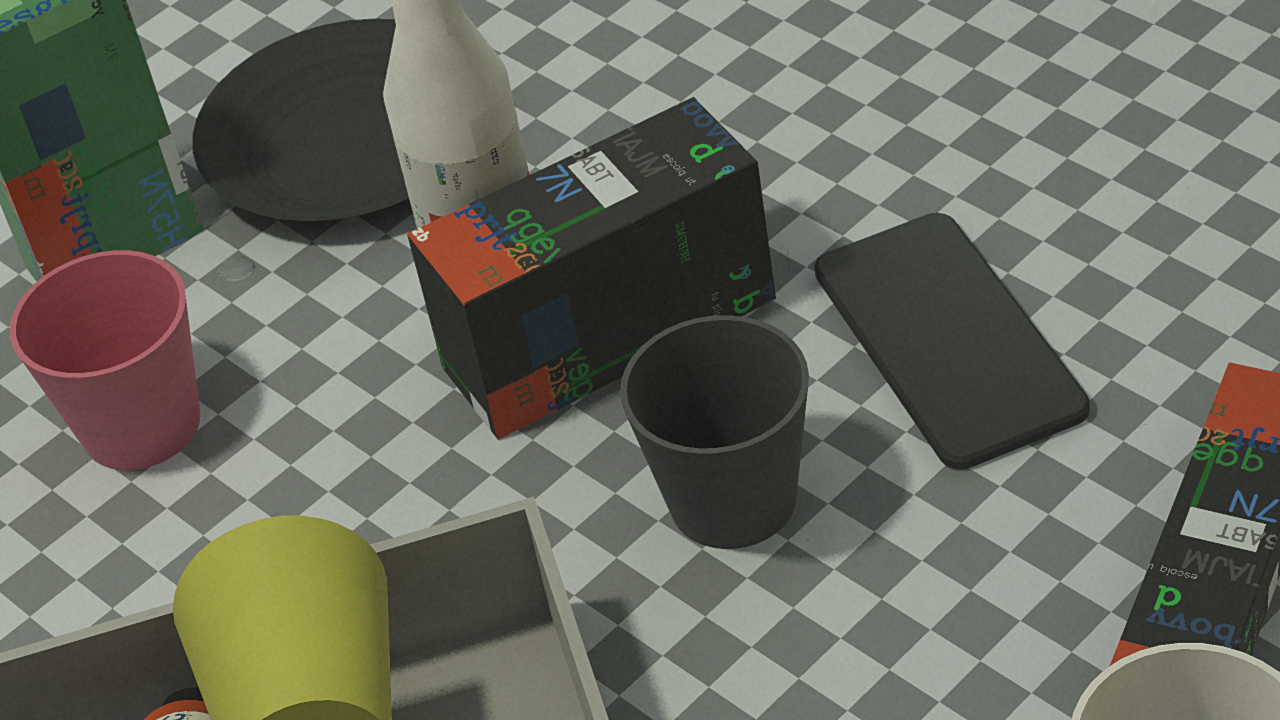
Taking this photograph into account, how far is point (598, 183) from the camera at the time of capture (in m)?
1.281

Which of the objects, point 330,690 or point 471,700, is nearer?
point 330,690

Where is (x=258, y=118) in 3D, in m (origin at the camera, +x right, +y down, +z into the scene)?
(-0.210, -0.133, 1.482)

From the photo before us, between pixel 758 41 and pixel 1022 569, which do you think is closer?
pixel 1022 569

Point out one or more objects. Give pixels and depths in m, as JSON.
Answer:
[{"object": "phone", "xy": [951, 341], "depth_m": 1.297}, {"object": "coin", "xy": [236, 268], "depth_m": 1.410}]

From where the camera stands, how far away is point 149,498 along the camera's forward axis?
1.306 m

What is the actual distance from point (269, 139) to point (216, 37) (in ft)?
0.358

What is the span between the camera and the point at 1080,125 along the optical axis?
4.608 ft

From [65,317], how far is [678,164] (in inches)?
12.24

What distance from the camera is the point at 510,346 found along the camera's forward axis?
1267 millimetres

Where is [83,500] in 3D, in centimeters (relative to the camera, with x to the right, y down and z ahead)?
(-27.1, 6.8, 131.0)

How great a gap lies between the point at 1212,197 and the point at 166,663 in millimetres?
568

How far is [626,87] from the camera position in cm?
147.4

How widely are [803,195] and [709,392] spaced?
0.603 feet

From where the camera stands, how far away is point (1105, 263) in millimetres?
1332

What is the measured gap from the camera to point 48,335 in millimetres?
1314

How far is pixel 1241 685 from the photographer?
102.5 centimetres

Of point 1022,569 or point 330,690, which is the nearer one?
point 330,690
